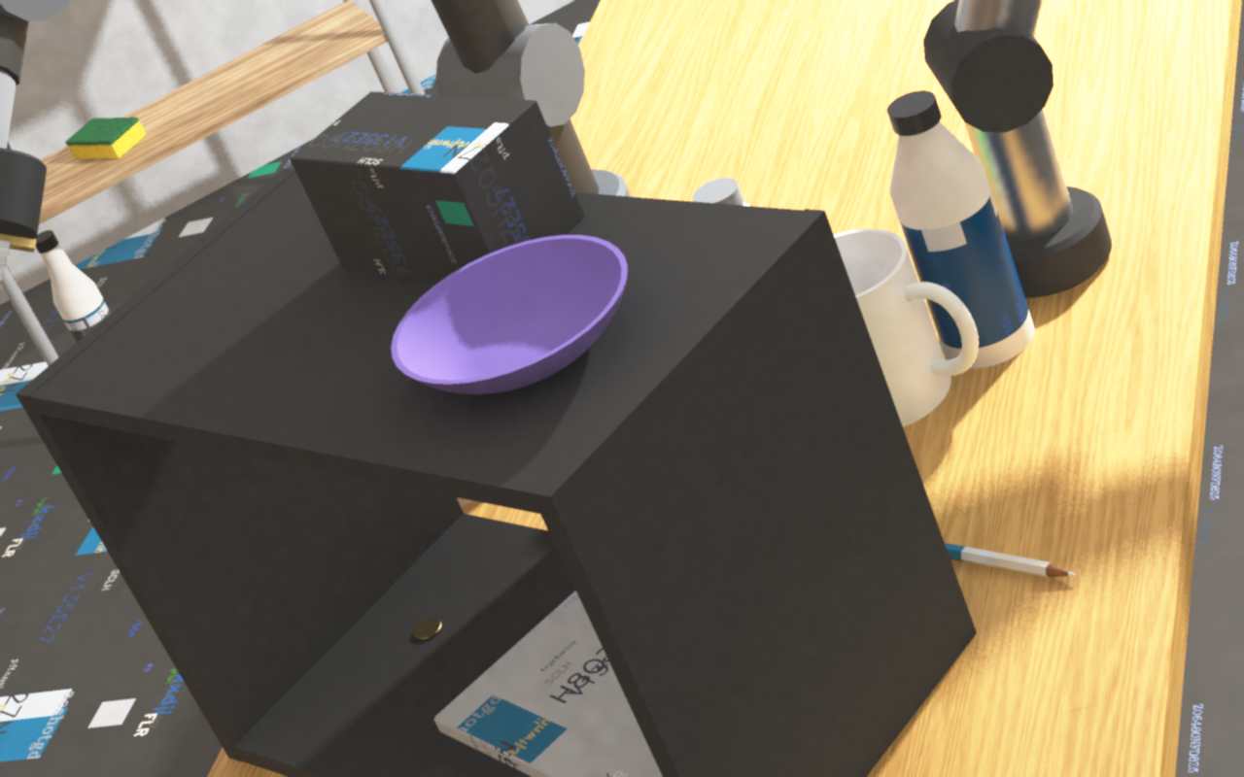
**Question:** Relative to the camera, is the bottle @ (955, 232) farther off than the box @ (434, 182)?
[A] Yes [B] No
**Answer:** A

**Question:** The coin @ (427, 629) and the bowl @ (512, 316): which of them is farther from the lens?
[A] the coin [B] the bowl
**Answer:** A

**Question:** Compute the depth of the spot at (873, 712) in camera coordinates.
[A] 127 centimetres [B] 59 centimetres
**Answer:** A

**Question:** Can you estimate how far the spot at (873, 712) is from the box @ (434, 182)?
[A] 55 centimetres [B] 86 centimetres [C] 35 centimetres [D] 136 centimetres
**Answer:** C

